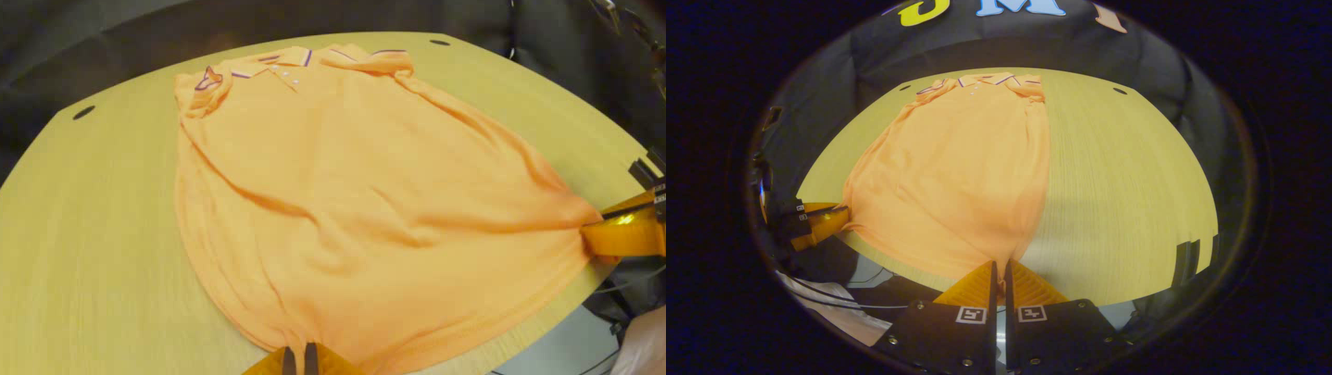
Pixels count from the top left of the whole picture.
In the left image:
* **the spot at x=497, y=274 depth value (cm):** 17.4
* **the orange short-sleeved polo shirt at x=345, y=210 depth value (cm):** 21.4
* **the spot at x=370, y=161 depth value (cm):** 26.4
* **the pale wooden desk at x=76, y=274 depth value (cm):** 17.0
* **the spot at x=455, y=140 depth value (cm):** 29.3
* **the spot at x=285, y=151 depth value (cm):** 28.2
